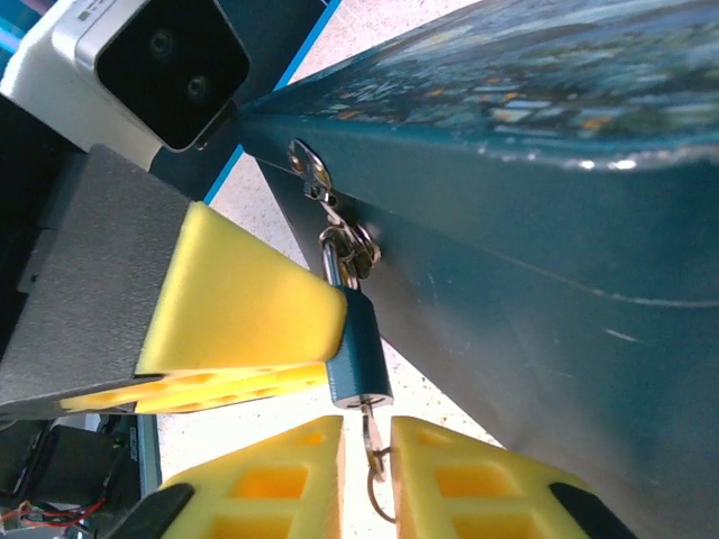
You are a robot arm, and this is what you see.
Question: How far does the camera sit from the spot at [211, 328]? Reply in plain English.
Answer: 8.2 centimeters, roughly.

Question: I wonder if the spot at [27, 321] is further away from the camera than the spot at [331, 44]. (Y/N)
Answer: N.

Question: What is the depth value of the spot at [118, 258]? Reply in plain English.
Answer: Somewhere near 8.6 centimeters.

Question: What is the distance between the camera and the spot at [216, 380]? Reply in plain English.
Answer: It's roughly 9.1 centimeters from the lens.

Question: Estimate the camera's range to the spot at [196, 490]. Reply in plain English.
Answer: The spot at [196, 490] sits about 6.3 centimeters away.

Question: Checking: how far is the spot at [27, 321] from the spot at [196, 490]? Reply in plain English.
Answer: roughly 5.3 centimeters

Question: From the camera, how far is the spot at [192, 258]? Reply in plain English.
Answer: 8.3 centimeters from the camera.

